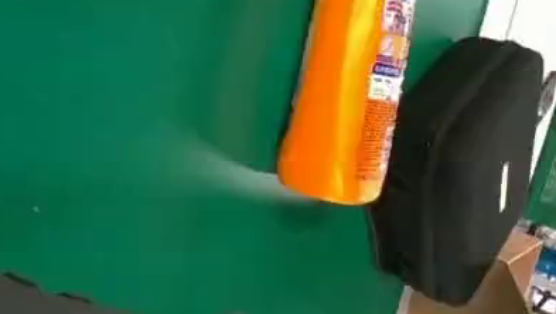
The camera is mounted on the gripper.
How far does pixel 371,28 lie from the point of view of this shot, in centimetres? approx. 41.7cm
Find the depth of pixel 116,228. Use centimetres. approx. 36.6cm
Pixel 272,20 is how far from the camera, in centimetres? approx. 42.4cm
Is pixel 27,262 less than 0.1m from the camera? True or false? false
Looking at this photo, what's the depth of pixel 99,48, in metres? approx. 0.323m
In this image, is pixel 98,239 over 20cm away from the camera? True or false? true
